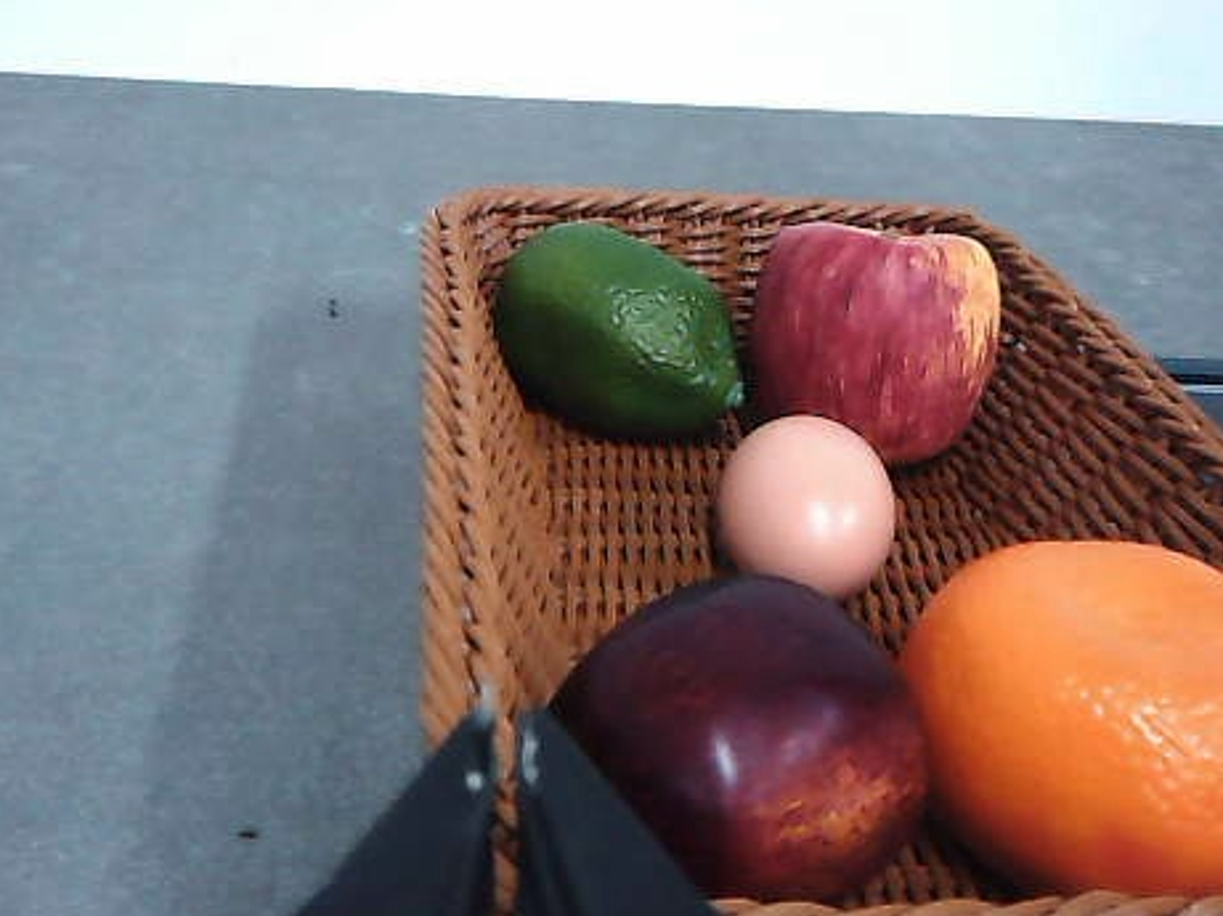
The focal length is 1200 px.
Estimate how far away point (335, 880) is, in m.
0.091
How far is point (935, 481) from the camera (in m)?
0.368
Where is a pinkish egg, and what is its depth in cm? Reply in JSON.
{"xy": [802, 503], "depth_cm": 28.8}
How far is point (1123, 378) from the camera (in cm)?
32.6
